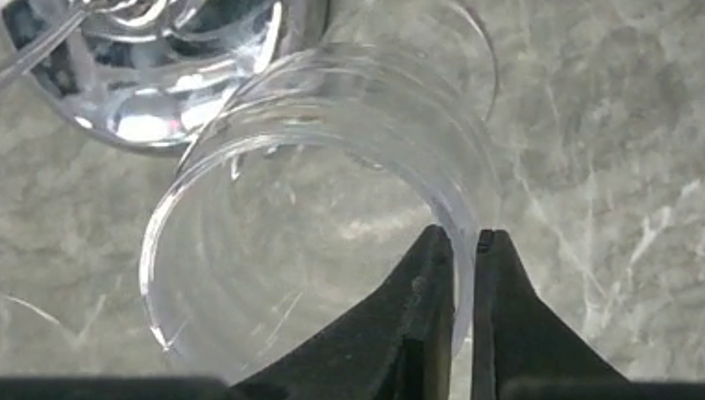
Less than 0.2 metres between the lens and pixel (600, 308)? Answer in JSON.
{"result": false}
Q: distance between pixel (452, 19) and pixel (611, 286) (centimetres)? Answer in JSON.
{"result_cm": 12.3}
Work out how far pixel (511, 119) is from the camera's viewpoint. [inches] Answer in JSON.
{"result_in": 12.0}
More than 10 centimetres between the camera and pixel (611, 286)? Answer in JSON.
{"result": true}
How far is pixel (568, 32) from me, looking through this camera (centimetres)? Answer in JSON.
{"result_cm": 28.6}
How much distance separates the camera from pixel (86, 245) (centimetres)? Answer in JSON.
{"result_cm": 40.6}
